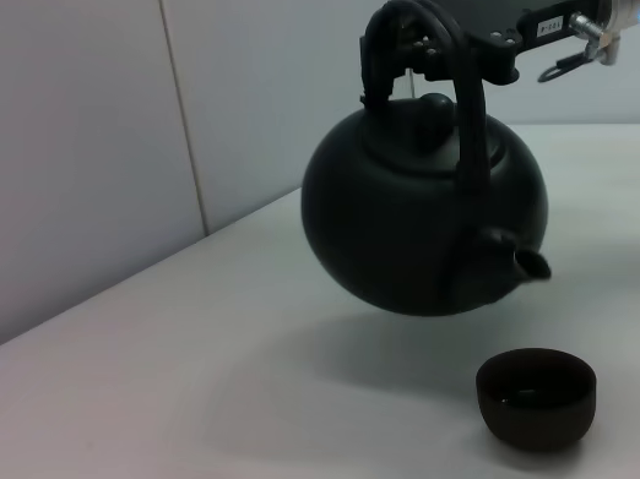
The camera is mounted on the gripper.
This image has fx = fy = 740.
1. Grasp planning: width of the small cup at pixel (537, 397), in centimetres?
Around 4.7 centimetres, I'd say.
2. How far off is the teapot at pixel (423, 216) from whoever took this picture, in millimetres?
I'd estimate 329 millimetres.
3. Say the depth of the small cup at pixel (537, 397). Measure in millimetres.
It's about 346 millimetres away.
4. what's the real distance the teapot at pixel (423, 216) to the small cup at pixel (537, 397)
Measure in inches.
About 4.0 inches, straight-line.
